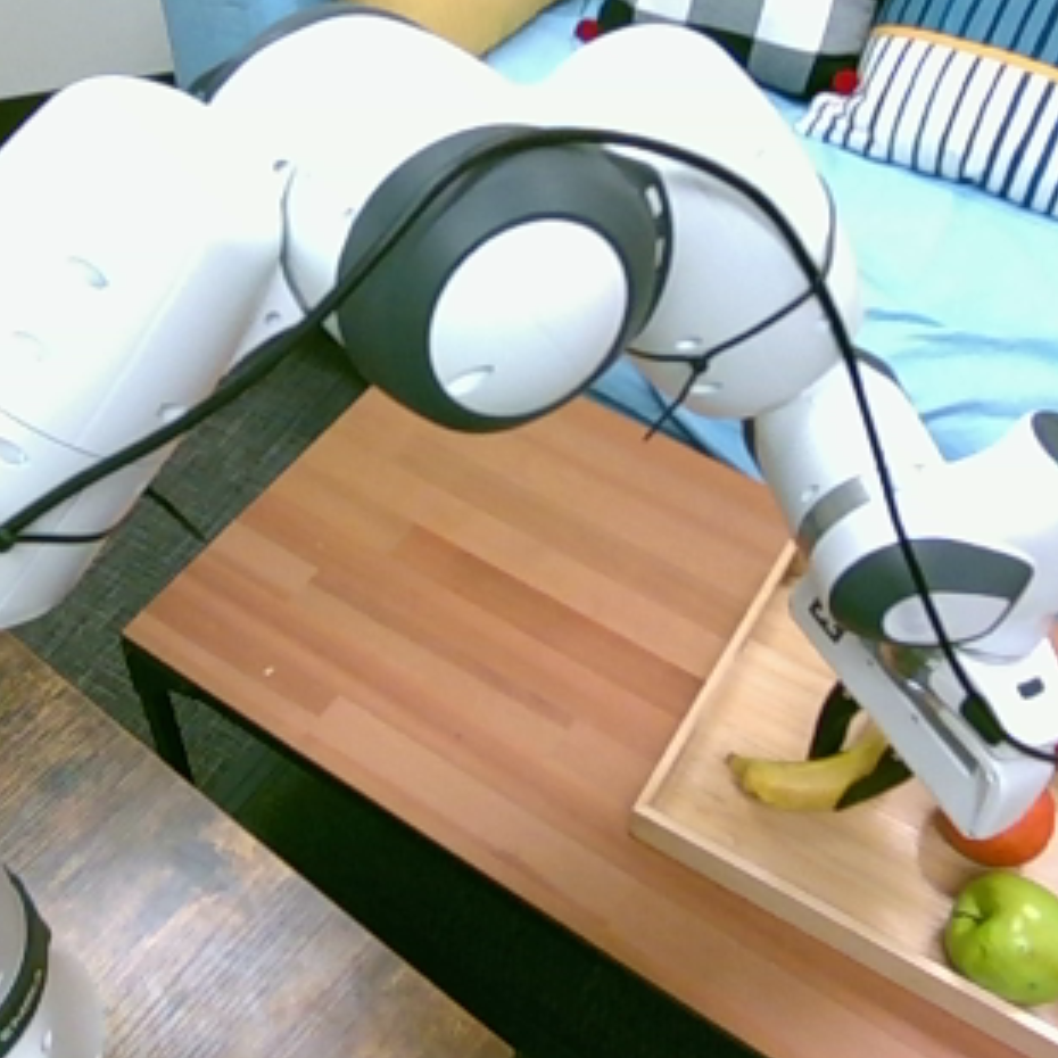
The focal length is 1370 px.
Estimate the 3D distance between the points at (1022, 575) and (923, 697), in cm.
16.6
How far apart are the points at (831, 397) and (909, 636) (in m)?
0.22
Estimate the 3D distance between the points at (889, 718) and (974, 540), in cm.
21.7
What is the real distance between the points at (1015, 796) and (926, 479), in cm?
22.2
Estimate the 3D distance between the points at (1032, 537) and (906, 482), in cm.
7.1
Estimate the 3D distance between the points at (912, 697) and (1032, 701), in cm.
8.3
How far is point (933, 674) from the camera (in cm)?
82.6
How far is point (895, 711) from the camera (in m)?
0.89
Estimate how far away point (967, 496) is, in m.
0.73
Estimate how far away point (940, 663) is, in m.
0.82
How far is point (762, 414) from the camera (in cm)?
58.8
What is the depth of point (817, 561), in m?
0.76
